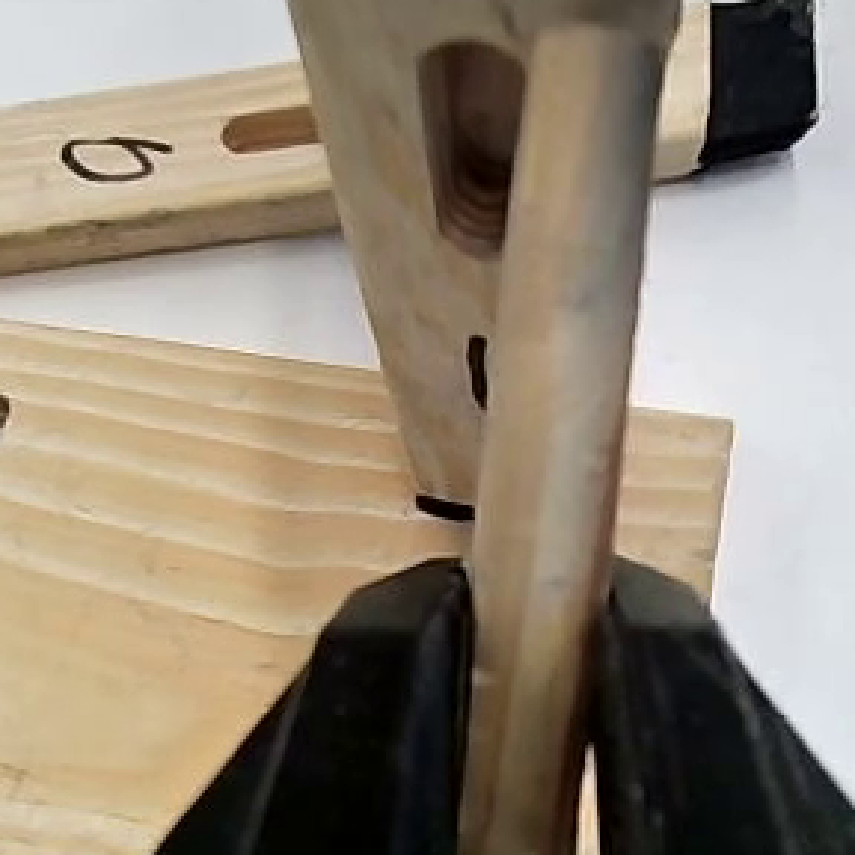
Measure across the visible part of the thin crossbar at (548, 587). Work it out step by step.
Real size ≈ 1.2 cm
Opposite edges: (470, 579), (603, 594)
Apparent size = √((603 - 470)² + (594 - 579)²) = 134 px
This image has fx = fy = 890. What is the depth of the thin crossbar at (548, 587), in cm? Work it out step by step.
Distance from the camera = focal length · real size / apparent size = 890 · 1.2 / 134 = 8.0 cm
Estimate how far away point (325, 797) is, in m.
0.063
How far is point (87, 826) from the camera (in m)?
0.185
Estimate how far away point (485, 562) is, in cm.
8.4
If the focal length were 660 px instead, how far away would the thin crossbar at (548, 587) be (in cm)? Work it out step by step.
Distance from the camera = focal length · real size / apparent size = 660 · 1.2 / 134 = 5.9 cm
